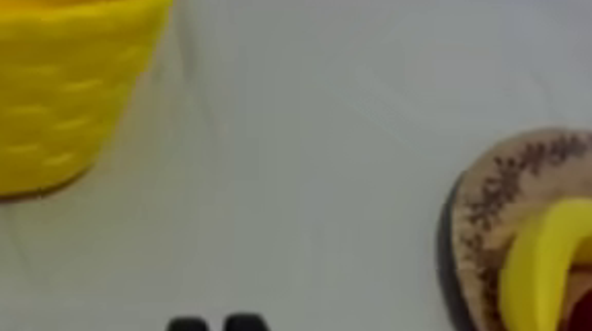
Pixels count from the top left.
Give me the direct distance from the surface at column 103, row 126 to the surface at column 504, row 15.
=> 0.445 m
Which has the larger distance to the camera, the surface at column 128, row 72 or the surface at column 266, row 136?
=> The surface at column 266, row 136
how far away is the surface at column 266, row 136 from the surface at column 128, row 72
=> 0.135 m
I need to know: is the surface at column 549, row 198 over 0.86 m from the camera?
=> No
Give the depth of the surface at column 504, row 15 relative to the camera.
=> 0.716 m
